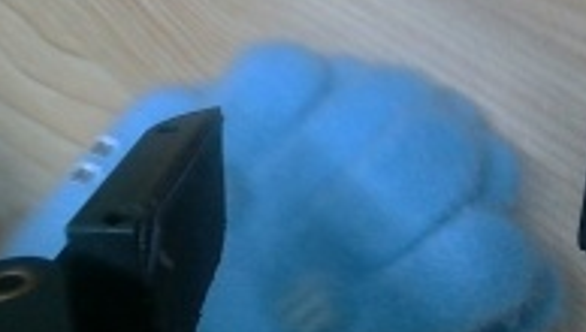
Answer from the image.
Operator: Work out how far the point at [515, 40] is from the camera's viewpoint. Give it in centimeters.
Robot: approx. 14.4 cm
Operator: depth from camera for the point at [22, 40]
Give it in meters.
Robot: approx. 0.173 m
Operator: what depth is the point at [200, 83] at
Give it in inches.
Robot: approx. 6.2 in
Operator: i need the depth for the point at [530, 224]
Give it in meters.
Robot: approx. 0.129 m
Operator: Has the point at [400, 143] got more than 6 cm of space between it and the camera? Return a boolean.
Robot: true
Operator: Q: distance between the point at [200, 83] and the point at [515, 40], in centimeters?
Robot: approx. 7.3 cm
